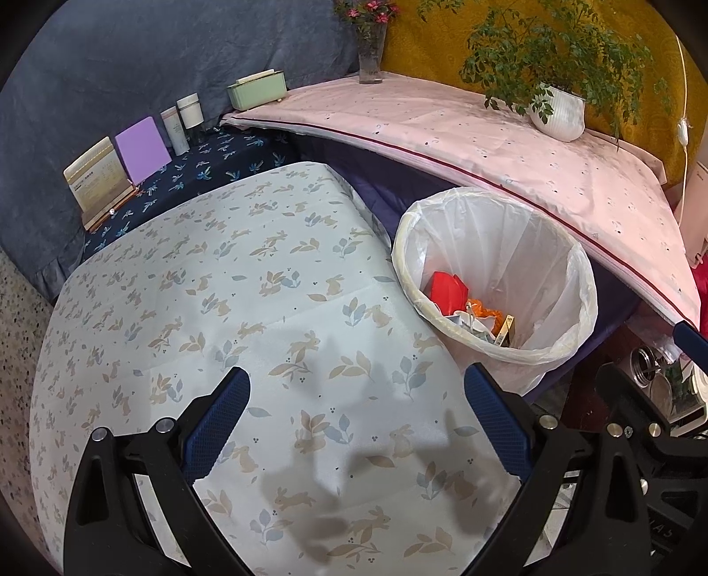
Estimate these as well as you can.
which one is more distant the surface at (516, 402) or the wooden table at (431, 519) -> The camera can't see the wooden table from here.
Point to the rabbit-print table, then give the depth in meters. -> (221, 310), 0.261 m
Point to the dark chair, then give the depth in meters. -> I can't spot any dark chair.
